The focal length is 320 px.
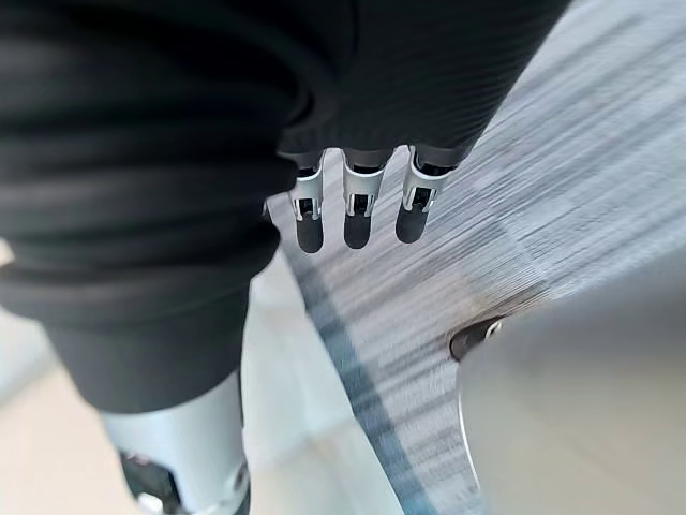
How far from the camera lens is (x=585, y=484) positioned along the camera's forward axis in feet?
0.398

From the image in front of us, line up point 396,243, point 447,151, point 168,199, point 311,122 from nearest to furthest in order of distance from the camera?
point 168,199 < point 311,122 < point 447,151 < point 396,243

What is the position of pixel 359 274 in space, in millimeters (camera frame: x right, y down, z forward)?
(46, 7, 605)

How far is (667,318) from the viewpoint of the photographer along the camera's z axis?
0.135m

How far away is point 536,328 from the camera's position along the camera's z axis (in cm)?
17.4

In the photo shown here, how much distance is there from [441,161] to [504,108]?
0.564 m

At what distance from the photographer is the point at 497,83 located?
0.238ft

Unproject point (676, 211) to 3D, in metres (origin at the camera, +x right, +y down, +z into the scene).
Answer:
(0.497, -0.085, 0.459)

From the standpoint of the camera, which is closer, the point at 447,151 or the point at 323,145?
the point at 323,145

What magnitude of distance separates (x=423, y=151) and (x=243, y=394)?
13.73 inches

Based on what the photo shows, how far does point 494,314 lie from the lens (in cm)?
51.8

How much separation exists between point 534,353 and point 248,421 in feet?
0.998

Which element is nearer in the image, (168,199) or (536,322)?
(168,199)

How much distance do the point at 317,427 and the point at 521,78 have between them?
2.174 ft

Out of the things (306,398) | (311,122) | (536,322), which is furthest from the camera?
(306,398)

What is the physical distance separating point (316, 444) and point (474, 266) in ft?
1.204

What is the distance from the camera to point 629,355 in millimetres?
134

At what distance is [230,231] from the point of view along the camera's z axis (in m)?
0.058

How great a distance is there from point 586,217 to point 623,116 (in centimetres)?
17.1

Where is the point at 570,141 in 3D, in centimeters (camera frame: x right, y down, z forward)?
(38.0, -20.9, 51.8)

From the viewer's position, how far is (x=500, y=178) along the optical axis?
1.789ft

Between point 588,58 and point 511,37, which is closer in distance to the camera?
point 511,37

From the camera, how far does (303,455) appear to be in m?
0.393
